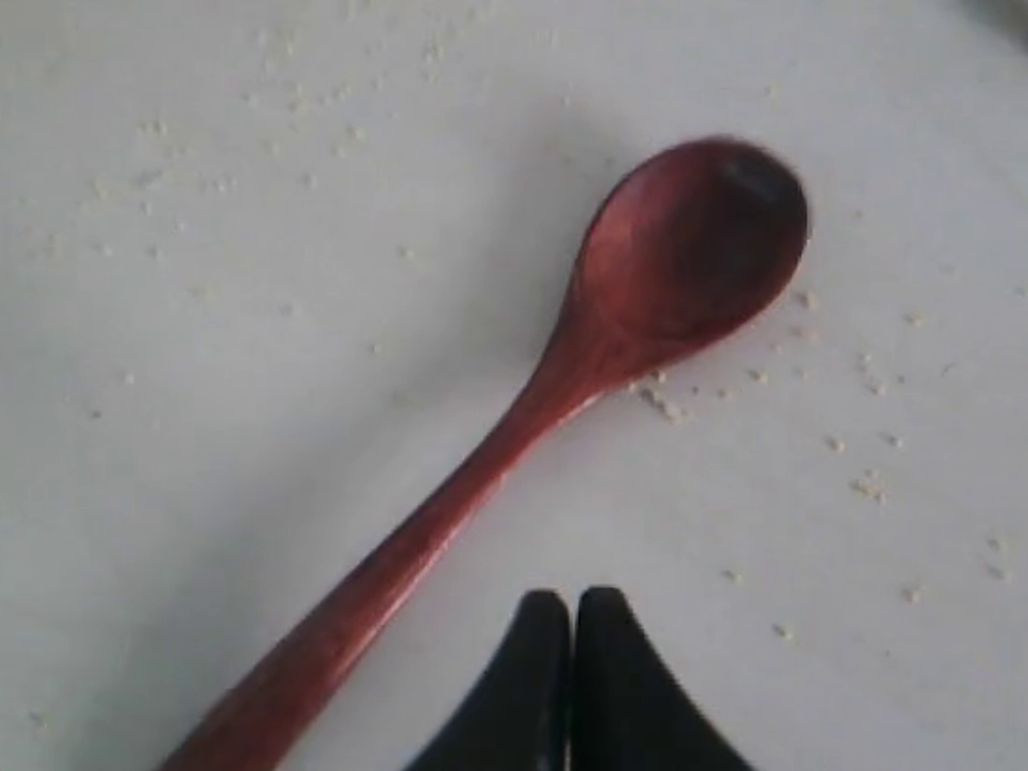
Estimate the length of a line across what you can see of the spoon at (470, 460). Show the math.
Real size ≈ 15.7 cm
Endpoints: (195, 728), (778, 162)
Apparent size = √((778 − 195)² + (728 − 162)²) = 813 px
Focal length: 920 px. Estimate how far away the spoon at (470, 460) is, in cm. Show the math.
Depth = focal length × real size ÷ apparent size = 920 × 15.7 ÷ 813 = 17.8 cm
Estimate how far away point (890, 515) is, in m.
0.185
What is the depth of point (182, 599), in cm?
17.2
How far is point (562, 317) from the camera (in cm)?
19.1
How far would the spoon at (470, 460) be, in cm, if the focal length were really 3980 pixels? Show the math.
Depth = focal length × real size ÷ apparent size = 3980 × 15.7 ÷ 813 = 76.9 cm
